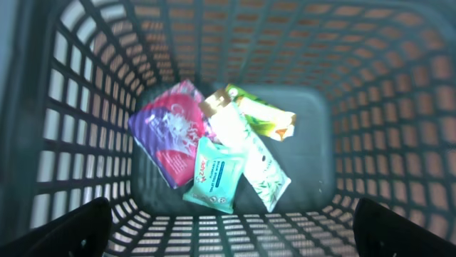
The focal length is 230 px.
[INFO] wrist-cam vertical offset from the tool axis to the basket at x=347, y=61: up by 14 mm
[INFO] tool tip to the yellow-green packet along axis: 287 mm
[INFO] the yellow-green packet sideways correction: right by 73 mm
